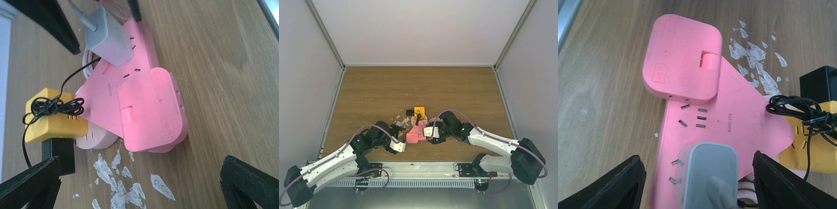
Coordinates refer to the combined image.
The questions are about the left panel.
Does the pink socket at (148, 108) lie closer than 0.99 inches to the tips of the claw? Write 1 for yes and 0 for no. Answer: 0
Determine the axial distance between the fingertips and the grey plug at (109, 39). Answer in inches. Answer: 3.6 inches
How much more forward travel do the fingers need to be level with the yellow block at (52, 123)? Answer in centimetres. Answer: 10.1 centimetres
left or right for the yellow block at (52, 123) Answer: Left
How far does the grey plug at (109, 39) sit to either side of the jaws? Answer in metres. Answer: 0.027 metres left
